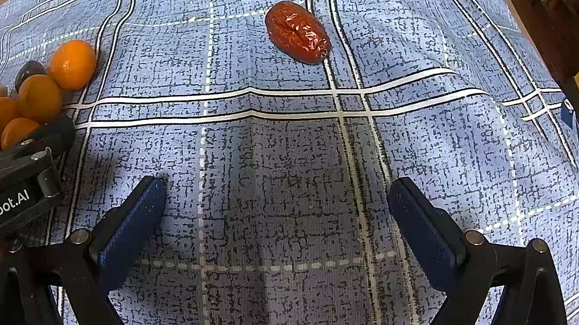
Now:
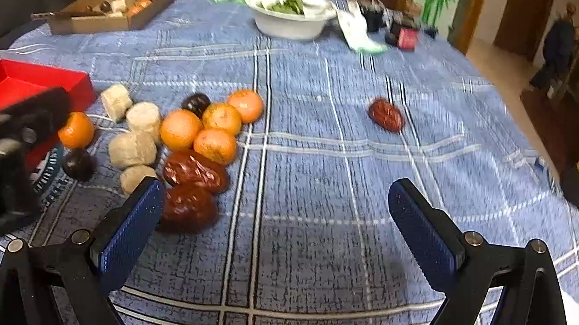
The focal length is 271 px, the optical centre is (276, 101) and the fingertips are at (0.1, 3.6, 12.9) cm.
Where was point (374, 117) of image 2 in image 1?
[274, 39]
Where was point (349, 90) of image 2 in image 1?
out of view
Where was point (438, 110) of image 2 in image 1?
[398, 18]
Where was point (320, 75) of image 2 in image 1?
out of view
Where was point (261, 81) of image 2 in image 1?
[118, 15]
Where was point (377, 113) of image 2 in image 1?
[276, 30]
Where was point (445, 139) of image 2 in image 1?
[410, 76]
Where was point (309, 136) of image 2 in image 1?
[153, 96]
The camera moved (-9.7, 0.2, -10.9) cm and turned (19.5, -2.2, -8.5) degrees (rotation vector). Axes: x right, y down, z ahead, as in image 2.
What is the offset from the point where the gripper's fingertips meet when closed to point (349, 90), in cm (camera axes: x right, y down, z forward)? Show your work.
Same point in image 1: out of view, so can't triangulate
Estimated depth ≈ 30.6 cm
Right of the camera ≈ 8.5 cm
Down from the camera ≈ -1.2 cm
From the fingertips = (right, down, depth) - fingertips = (8.5, -1.2, 30.6) - (0.1, 3.6, 12.9) = (8.4, -4.8, 17.7) cm
Between the fingers? no
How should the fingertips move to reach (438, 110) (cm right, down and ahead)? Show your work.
Same point in image 1: (398, 18)
Lens distortion: too large to triangulate
Estimated depth ≈ 26.4 cm
Right of the camera ≈ 18.2 cm
Down from the camera ≈ 1.1 cm
From the fingertips = (right, down, depth) - fingertips = (18.2, 1.1, 26.4) - (0.1, 3.6, 12.9) = (18.1, -2.5, 13.5) cm
Between the fingers? no
